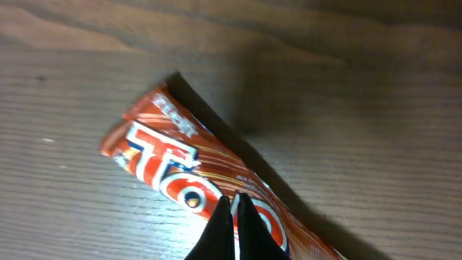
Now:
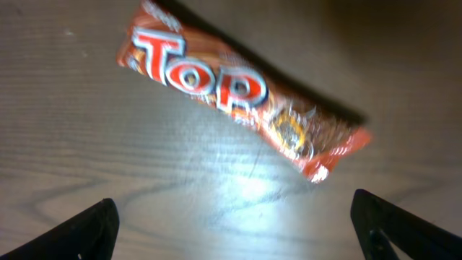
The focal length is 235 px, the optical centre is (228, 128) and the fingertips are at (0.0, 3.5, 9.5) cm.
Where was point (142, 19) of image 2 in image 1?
[147, 111]
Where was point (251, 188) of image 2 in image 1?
out of view
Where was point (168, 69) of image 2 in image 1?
[166, 180]
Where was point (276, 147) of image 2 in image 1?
out of view
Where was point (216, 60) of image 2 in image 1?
[232, 185]
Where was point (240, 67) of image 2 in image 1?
[260, 198]
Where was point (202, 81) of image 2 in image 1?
[208, 207]
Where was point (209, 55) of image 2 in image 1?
[223, 176]
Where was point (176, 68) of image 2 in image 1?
[177, 183]
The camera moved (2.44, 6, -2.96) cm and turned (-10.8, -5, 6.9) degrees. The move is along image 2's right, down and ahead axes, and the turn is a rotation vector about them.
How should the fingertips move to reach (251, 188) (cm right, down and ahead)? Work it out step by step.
In image 1: out of view, so can't triangulate
Estimated depth ~ 20.1 cm
Right of the camera = (x - centre x) * depth / focal length = (251 - 228) * 20.1 / 235 = 2.0 cm
Down from the camera = (y - centre y) * depth / focal length = (188 - 128) * 20.1 / 235 = 5.1 cm
Offset = (right, down, depth) - fingertips = (2.0, 5.1, 20.1) - (0.0, 3.5, 9.5) = (2.0, 1.6, 10.6) cm
Would closing now pinch that exact spot? no
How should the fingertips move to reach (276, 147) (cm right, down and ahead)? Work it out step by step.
In image 1: out of view, so can't triangulate
Estimated depth ~ 16.7 cm
Right of the camera = (x - centre x) * depth / focal length = (276 - 228) * 16.7 / 235 = 3.4 cm
Down from the camera = (y - centre y) * depth / focal length = (147 - 128) * 16.7 / 235 = 1.4 cm
Offset = (right, down, depth) - fingertips = (3.4, 1.4, 16.7) - (0.0, 3.5, 9.5) = (3.4, -2.1, 7.2) cm
Would closing now pinch that exact spot? no
